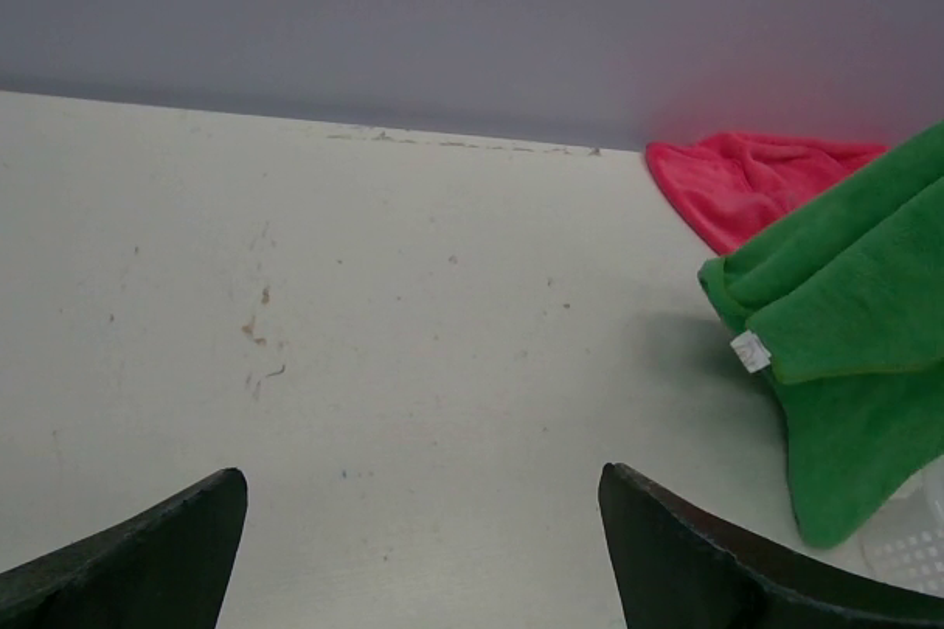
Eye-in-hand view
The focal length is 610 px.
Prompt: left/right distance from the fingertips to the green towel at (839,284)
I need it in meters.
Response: About 0.258 meters right, I think.

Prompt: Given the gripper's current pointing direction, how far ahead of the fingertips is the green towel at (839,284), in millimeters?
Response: The green towel at (839,284) is 221 millimeters ahead.

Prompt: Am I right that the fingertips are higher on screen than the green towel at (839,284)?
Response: No.

